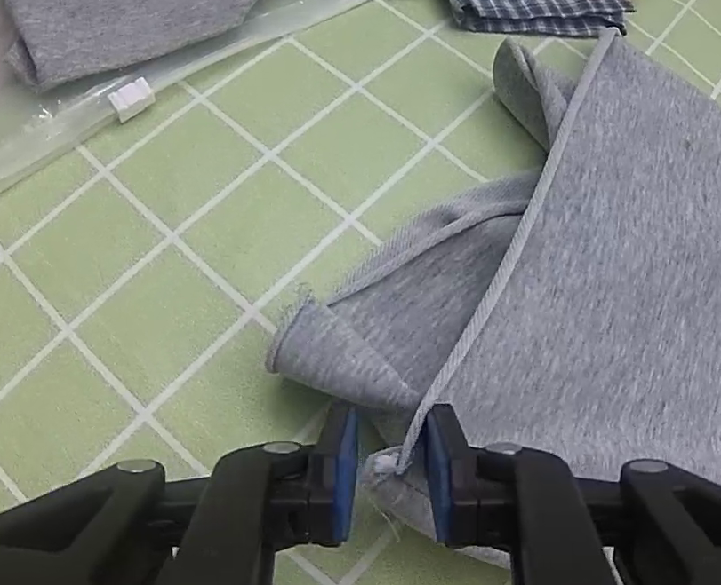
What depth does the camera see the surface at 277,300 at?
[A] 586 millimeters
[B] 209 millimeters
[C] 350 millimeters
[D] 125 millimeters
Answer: B
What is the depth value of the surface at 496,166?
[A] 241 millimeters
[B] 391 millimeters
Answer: A
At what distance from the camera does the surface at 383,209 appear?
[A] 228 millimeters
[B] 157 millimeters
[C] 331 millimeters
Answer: A
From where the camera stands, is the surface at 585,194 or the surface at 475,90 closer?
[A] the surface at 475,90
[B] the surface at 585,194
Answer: B
